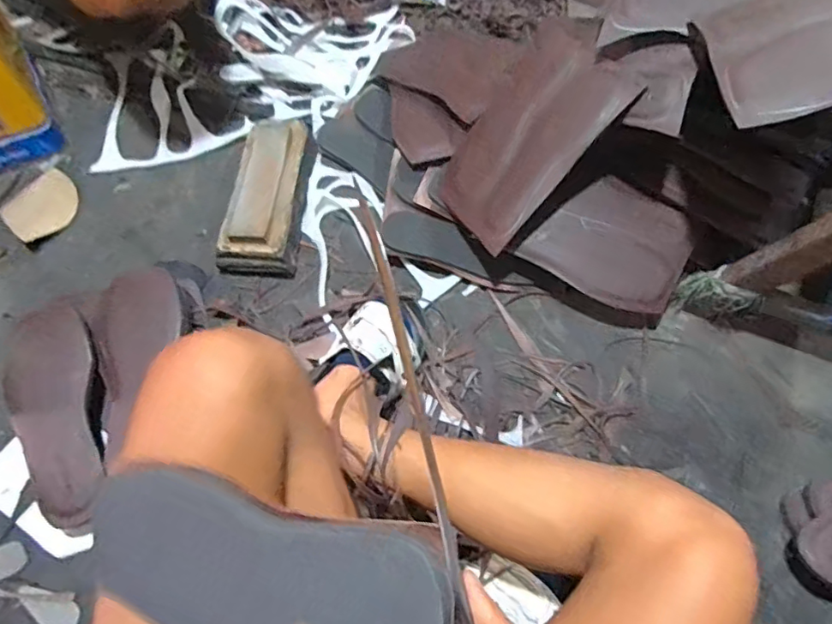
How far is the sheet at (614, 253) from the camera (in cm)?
71.9
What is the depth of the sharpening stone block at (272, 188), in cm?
77.8
